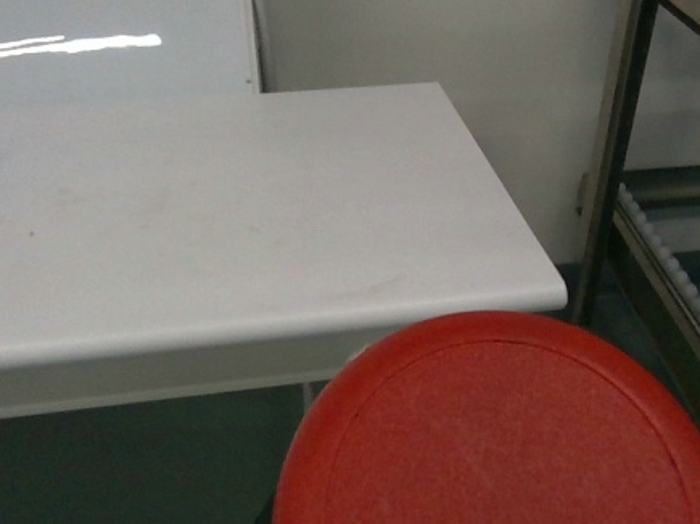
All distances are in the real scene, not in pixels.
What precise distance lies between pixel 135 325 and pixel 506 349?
0.475 m

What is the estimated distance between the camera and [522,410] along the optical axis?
2.74 inches

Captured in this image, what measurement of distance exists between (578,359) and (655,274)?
125.9 centimetres

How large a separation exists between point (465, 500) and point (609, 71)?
48.12 inches

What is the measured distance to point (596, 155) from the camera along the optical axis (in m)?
1.227

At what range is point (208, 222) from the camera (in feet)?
2.049

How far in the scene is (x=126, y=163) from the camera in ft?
2.401

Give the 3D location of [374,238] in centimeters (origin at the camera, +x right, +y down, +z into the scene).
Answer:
(2.2, -2.2, 59.2)

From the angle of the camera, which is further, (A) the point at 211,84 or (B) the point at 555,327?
(A) the point at 211,84

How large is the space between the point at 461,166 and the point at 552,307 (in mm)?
234

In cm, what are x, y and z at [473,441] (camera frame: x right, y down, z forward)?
(1.3, 1.9, 7.0)

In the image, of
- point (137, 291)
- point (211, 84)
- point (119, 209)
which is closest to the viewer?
point (137, 291)

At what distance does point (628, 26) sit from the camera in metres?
1.060

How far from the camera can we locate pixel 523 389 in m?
0.070

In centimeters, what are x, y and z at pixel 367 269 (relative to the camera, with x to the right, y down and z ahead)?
(1.5, 0.6, 55.5)

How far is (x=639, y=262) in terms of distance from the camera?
122.5 centimetres

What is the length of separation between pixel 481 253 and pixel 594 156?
79.0 cm

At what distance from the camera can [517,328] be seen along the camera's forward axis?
0.238 ft

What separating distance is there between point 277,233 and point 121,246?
139 millimetres

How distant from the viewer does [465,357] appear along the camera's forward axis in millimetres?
73

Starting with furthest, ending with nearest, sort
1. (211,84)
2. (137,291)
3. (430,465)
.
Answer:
1. (211,84)
2. (137,291)
3. (430,465)

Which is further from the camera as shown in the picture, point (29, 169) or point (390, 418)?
point (29, 169)

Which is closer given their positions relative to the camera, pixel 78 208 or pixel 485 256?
pixel 485 256
